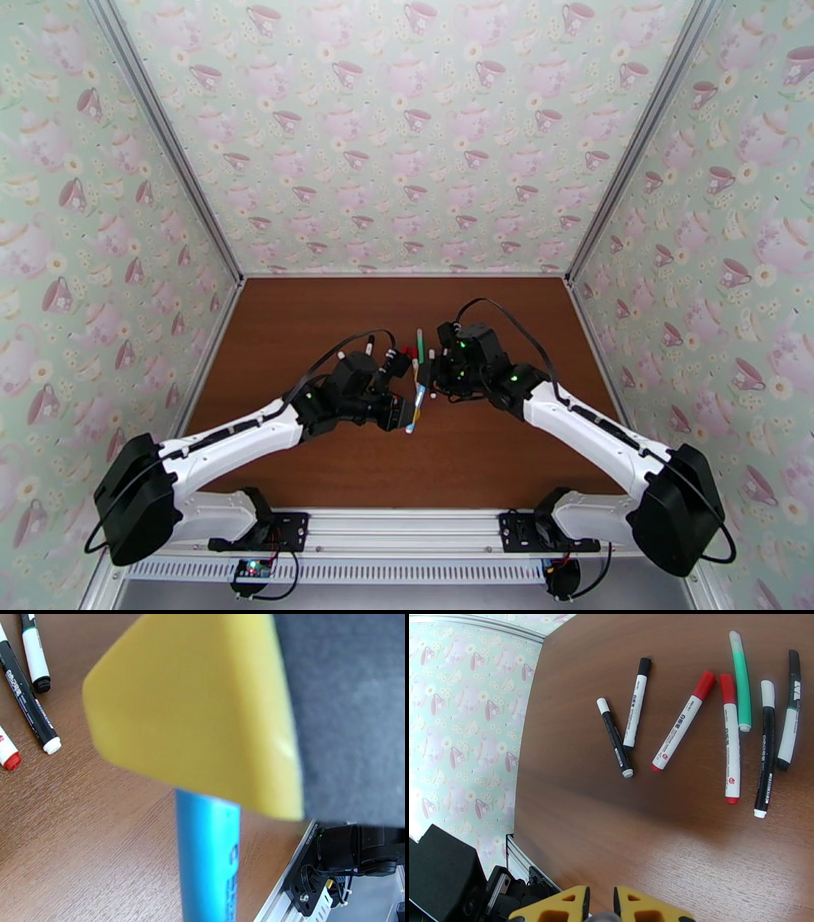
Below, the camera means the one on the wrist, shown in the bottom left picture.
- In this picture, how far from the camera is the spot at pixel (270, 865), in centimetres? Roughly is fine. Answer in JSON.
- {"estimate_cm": 33}
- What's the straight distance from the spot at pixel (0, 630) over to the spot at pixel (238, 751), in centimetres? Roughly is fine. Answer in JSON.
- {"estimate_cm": 27}
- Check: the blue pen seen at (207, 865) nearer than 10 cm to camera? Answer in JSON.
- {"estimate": true}
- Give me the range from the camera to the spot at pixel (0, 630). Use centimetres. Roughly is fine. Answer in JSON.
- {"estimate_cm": 19}
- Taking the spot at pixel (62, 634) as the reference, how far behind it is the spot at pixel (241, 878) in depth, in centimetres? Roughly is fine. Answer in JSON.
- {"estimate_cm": 5}
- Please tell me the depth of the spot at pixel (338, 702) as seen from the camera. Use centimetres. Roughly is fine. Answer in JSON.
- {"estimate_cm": 3}
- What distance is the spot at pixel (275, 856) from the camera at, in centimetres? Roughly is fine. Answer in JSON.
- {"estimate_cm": 34}
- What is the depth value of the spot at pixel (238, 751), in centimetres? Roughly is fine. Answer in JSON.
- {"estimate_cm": 4}
